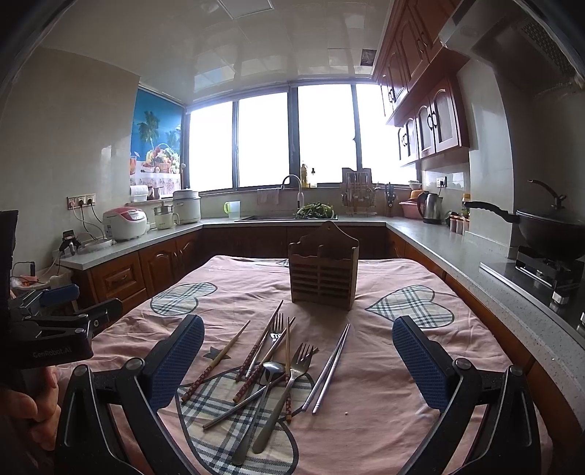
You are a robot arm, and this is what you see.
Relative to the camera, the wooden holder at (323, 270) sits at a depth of 1.6 ft.
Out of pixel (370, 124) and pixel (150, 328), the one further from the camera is pixel (370, 124).
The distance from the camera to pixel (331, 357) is 1.1 ft.
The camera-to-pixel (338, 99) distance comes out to 6.6 ft.
